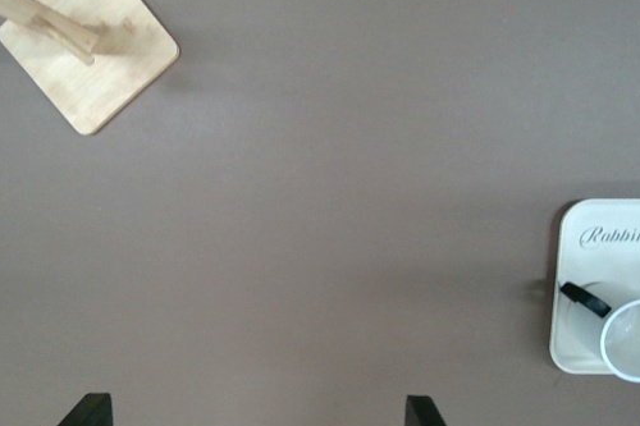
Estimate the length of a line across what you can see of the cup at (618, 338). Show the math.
True span ≈ 8.8 cm
Endpoints: (610, 369), (632, 292)
Span in the image = √((632 − 610)² + (369 − 292)²) = 80 px
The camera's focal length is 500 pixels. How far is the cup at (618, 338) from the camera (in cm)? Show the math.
Depth = focal length × true span ÷ span in the image = 500 × 8.8 ÷ 80 = 55.0 cm
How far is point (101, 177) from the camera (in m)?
0.618
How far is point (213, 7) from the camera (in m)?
0.579
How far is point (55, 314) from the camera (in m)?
0.650
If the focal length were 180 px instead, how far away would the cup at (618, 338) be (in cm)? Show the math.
Depth = focal length × true span ÷ span in the image = 180 × 8.8 ÷ 80 = 19.8 cm
